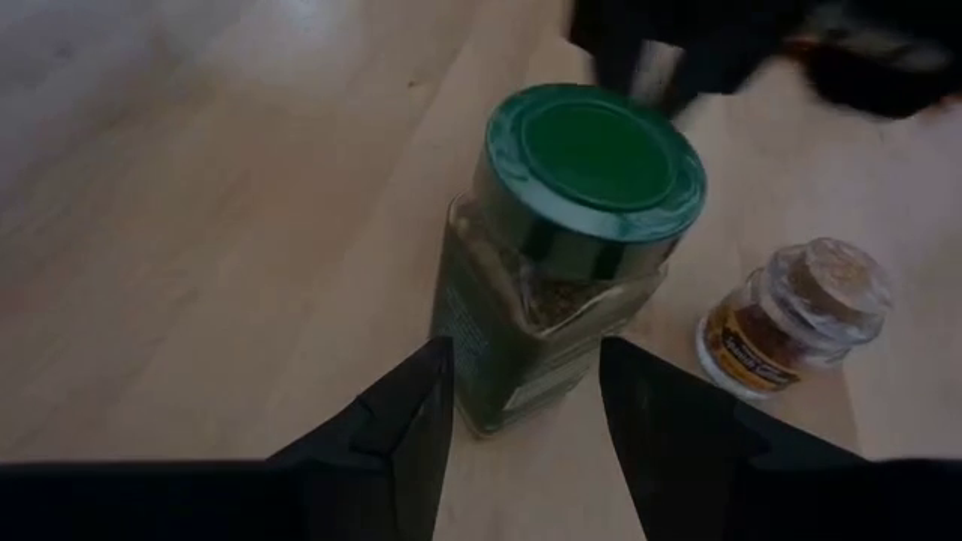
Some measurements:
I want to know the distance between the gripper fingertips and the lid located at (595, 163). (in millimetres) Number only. 46
